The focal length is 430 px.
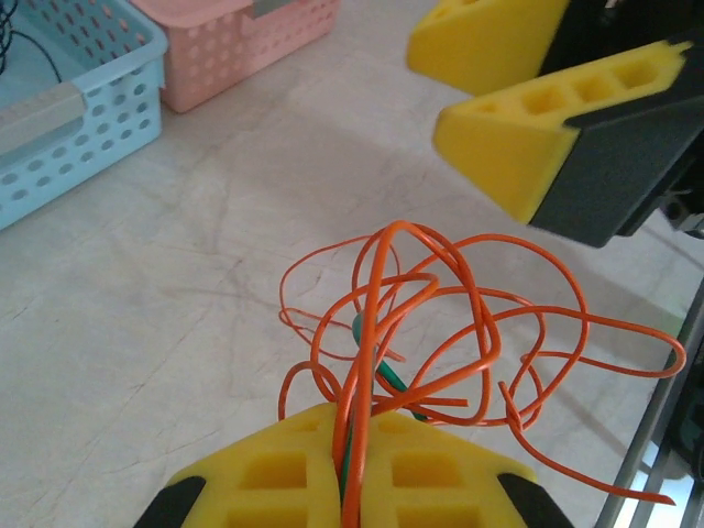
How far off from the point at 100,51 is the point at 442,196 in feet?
0.902

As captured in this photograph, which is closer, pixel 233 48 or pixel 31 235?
pixel 31 235

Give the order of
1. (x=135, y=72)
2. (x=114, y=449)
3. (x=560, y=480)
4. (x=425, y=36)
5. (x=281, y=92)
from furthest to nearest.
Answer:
(x=281, y=92) > (x=560, y=480) > (x=135, y=72) > (x=114, y=449) > (x=425, y=36)

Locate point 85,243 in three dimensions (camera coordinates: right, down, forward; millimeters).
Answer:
(-163, -14, 268)

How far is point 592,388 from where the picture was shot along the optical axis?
0.313 meters

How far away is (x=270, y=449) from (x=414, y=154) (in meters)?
0.337

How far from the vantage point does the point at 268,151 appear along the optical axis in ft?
1.105

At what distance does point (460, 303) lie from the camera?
318 mm

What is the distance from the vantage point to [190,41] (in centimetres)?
27.7

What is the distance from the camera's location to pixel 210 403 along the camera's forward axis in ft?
0.805

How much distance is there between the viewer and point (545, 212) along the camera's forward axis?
0.420ft

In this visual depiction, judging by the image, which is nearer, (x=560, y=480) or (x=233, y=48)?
(x=560, y=480)

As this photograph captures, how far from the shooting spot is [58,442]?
8.60 inches

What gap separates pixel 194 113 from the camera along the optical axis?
0.334m

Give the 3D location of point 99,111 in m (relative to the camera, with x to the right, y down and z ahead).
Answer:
(-0.143, -0.090, 0.249)

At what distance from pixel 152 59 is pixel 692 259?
483mm

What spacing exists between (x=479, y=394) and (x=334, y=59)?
0.319m
